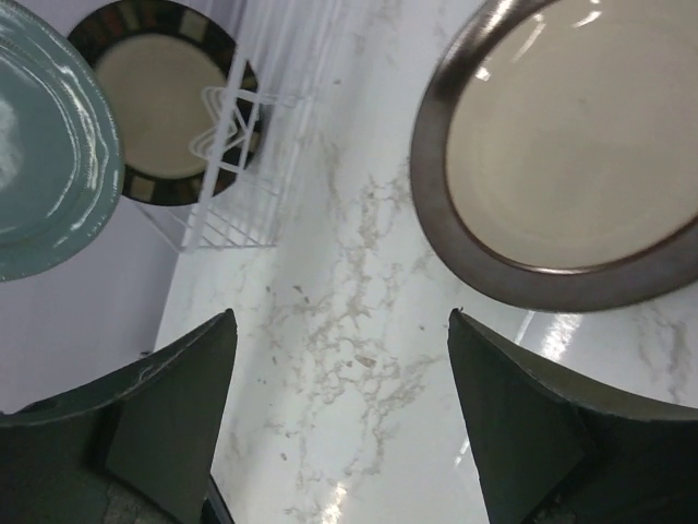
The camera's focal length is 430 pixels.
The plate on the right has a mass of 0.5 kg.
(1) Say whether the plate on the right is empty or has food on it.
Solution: The plate on the right is empty.
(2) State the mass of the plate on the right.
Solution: 0.5 kg
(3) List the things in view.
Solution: There are three plates, a white wire rack, a marbled white surface and two dark gripper fingers.
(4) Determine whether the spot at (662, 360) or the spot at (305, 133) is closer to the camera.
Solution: the spot at (662, 360)
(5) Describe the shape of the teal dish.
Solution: The teal dish is round.
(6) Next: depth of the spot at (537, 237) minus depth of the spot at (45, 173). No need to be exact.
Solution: -6 cm
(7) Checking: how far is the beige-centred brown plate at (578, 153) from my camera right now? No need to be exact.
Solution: 27 cm
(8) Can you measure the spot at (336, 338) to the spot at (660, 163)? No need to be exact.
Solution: 29 cm
